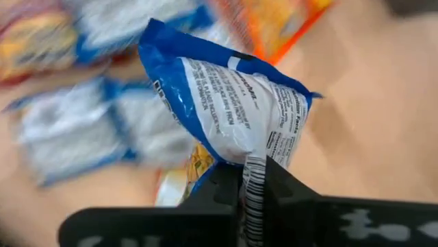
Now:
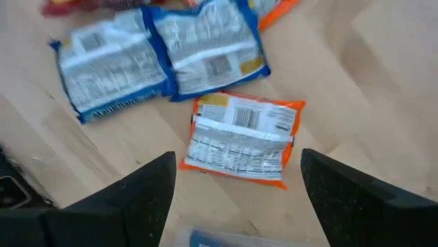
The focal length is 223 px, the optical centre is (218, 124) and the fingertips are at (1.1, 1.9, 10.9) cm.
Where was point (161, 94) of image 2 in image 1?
[120, 161]
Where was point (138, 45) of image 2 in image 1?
[96, 122]
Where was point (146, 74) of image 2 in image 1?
[104, 146]
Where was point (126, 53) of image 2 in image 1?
[85, 129]
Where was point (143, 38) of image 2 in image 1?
[101, 115]
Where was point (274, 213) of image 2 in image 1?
out of view
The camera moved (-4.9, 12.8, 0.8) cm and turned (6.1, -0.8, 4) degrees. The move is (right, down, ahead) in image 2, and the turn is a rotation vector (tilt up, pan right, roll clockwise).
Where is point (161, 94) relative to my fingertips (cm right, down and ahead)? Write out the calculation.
Match in image 1: (120, 161)
Lens distortion: small
Corrected for the turn = (120, 161) rotated by (-6.1, 0.8, -4) degrees = (125, 192)
Disparity in y = 192 - 94 = 98 px
Pixels from centre = 192 - 124 = 68 px
Depth = (focal length · move down - pixels from centre · move ahead) / disparity = (223 · 12.8 - 68 · 0.8) / 98 = (2854.4 - 54.4) / 98 = 2800 / 98 = 28.6 cm
Right of the camera = (x - centre x) · depth / focal length = (161 - 218) · 28.6 / 223 = -7.3 cm
Down from the camera = (y - centre y) · depth / focal length = (94 - 124) · 28.6 / 223 = -3.8 cm
Offset = (right, down, depth) - fingertips = (-7.3, -3.8, 28.6) - (1.1, 1.9, 10.9) = (-8.4, -5.7, 17.7) cm
Between the fingers? no
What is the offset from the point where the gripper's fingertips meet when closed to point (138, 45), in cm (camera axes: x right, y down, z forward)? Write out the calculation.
Match in image 1: (96, 122)
Lens distortion: small
Corrected for the turn = (96, 122) rotated by (-6.1, 0.8, -4) degrees = (100, 154)
Disparity in y = 154 - 45 = 109 px
Pixels from centre = 154 - 124 = 30 px
Depth = (focal length · move down - pixels from centre · move ahead) / disparity = (223 · 12.8 - 30 · 0.8) / 109 = (2854.4 - 24) / 109 = 2830.4 / 109 = 26.0 cm
Right of the camera = (x - centre x) · depth / focal length = (138 - 218) · 26.0 / 223 = -9.3 cm
Down from the camera = (y - centre y) · depth / focal length = (45 - 124) · 26.0 / 223 = -9.2 cm
Offset = (right, down, depth) - fingertips = (-9.3, -9.2, 26.0) - (1.1, 1.9, 10.9) = (-10.4, -11.1, 15.1) cm
Between the fingers? no
